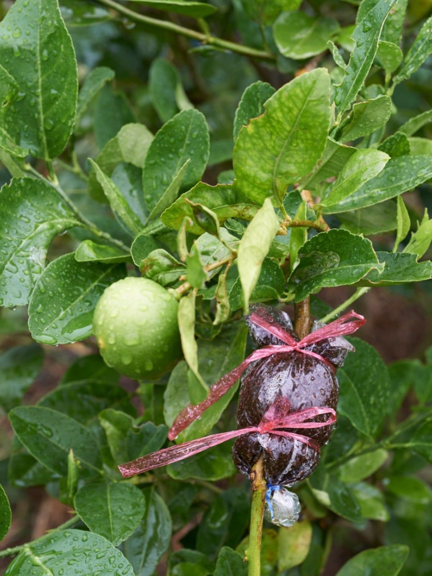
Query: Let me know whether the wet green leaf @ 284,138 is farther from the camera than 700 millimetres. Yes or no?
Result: no
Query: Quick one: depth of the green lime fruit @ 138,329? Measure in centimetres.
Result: about 43.0 centimetres
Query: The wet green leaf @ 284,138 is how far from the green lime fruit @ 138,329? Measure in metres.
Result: about 0.116 metres
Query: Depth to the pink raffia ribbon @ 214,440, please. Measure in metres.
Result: about 0.476 metres
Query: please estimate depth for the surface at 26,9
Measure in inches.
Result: about 20.3 inches
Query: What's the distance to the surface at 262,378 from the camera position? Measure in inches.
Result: about 18.1 inches
